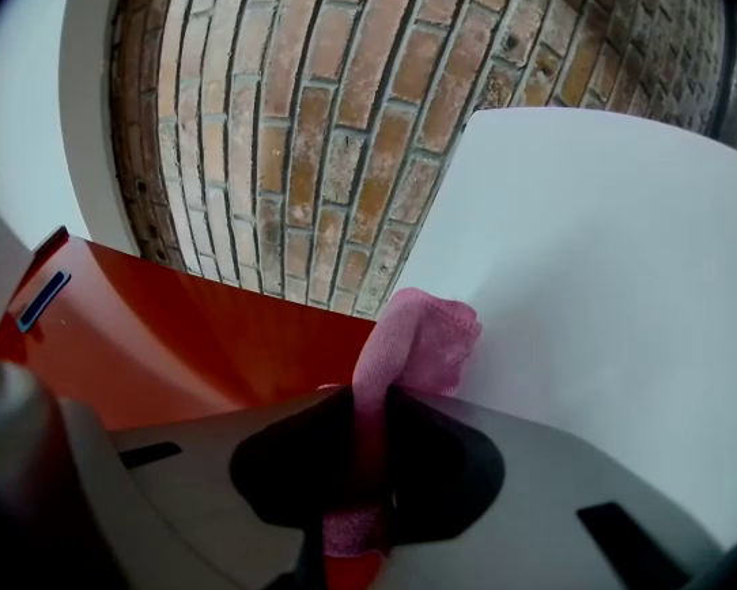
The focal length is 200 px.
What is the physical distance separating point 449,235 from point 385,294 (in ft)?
0.78

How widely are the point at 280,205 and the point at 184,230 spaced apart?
0.896 ft

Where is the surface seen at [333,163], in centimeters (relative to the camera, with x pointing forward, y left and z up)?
(28.4, 5.5, 20.5)

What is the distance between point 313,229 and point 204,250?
0.961ft

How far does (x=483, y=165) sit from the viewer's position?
7.35 inches

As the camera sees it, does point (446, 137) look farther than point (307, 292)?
No

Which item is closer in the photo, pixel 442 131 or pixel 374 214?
pixel 442 131

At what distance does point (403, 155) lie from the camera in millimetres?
270

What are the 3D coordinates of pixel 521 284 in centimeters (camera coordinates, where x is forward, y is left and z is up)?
(12.7, -11.0, 0.7)

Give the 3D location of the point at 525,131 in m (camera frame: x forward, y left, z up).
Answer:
(0.123, -0.138, 0.143)

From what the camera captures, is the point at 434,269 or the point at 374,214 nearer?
the point at 434,269

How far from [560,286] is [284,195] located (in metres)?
0.39

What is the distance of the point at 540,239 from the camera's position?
113mm

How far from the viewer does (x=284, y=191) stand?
31.7 cm

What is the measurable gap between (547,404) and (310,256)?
414mm

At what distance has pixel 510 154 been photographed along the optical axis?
0.14 m

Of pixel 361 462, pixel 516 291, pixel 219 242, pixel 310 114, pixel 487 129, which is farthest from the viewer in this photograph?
pixel 219 242

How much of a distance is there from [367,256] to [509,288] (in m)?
0.29

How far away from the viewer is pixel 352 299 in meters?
0.48

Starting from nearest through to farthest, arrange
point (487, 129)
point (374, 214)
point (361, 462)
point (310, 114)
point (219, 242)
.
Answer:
point (361, 462)
point (487, 129)
point (310, 114)
point (374, 214)
point (219, 242)

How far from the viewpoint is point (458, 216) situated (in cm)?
23.1

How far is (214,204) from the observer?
1.091 ft

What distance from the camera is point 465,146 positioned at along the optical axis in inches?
8.96
